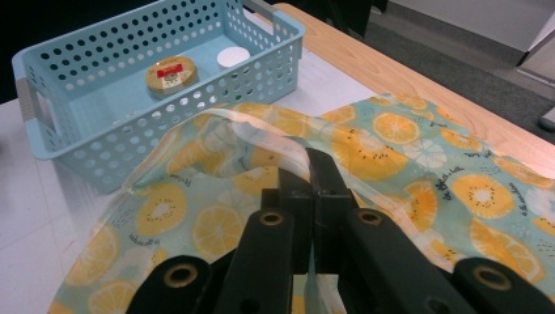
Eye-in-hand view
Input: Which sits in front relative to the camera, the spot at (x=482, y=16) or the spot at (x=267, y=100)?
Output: the spot at (x=267, y=100)
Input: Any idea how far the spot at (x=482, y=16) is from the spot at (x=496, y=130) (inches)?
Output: 52.9 inches
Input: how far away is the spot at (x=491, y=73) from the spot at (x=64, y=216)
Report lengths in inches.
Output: 64.2 inches
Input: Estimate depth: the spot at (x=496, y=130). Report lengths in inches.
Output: 13.5 inches
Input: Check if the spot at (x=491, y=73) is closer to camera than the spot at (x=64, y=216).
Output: no
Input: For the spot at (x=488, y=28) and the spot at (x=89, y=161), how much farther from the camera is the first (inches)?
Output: 41.6 inches
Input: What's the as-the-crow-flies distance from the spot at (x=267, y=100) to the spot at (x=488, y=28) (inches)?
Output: 58.4 inches
